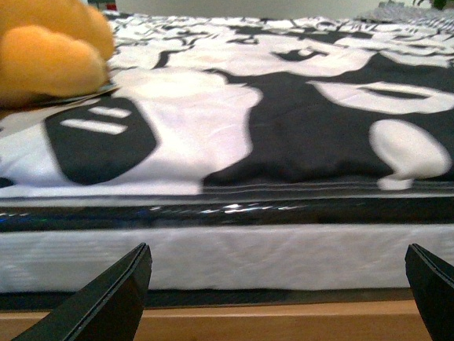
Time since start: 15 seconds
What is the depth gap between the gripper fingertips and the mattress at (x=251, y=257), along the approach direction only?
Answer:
6.4 cm in the pointing direction.
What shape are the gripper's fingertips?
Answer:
They taper to a point.
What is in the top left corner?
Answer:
It is a soft, plump orange object that looks like a cushion or plush toy.
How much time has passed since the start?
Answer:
15 seconds
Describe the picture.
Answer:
A low side view of a bed with a black-and-white patterned cover over a pale, dark-edged mattress, an orange plush-looking item at the top left, and two black gripper fingers at the bottom.
